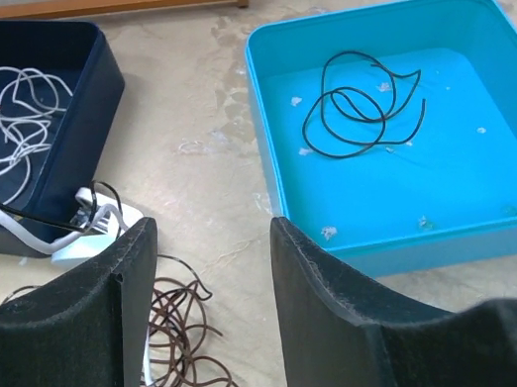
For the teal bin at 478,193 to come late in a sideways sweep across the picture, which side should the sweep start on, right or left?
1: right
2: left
2
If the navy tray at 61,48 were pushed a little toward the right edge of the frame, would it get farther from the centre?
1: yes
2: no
2
